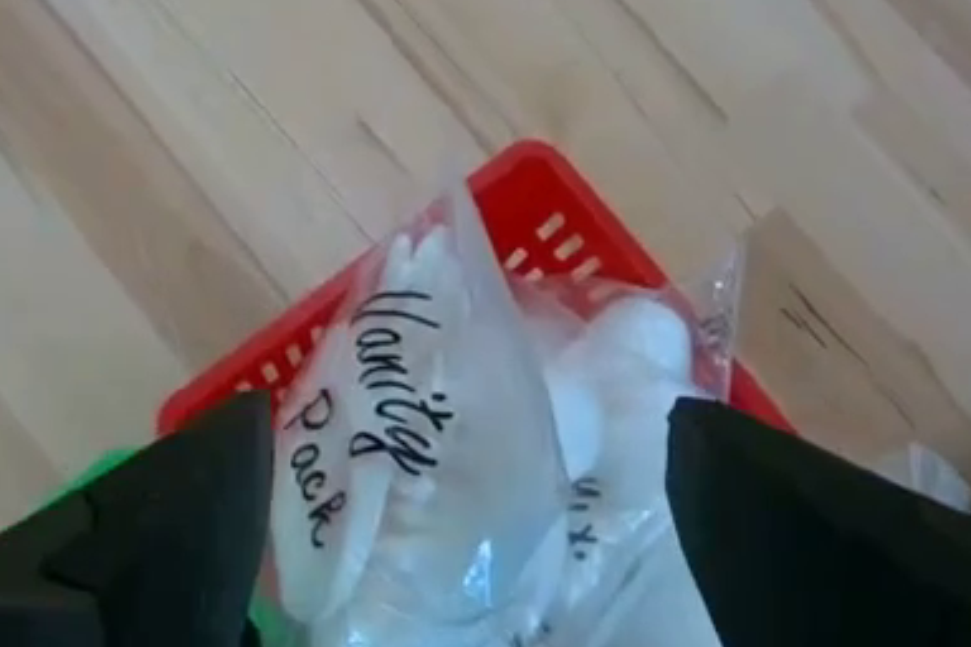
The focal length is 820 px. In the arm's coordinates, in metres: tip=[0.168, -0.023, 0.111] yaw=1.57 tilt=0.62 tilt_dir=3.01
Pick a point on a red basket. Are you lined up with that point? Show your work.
Red basket: at (539, 205)
Where the gripper would land, going straight down: (428, 439)
Gap right in the picture ≈ 0.032 m
Gap up in the picture ≈ 0.057 m
Picture right, in the arm's axes = (cos(yaw), sin(yaw)) = (cos(1.57), sin(1.57)) = (0.001, 1.000)
Picture up, in the arm's axes = (-sin(yaw), cos(yaw)) = (-1.000, 0.001)
Move = gap right × picture right + gap up × picture up = 0.032 × (0.001, 1.000) + 0.057 × (-1.000, 0.001) = (-0.057, 0.032) m
Target = tip + move = (0.168, -0.023) + (-0.057, 0.032) = (0.111, 0.009) m
Length of the move = √((-0.057)² + 0.032²) = 0.065 m
Lined up (within 0.02 m)? 0.065 ≥ 0.02, so no
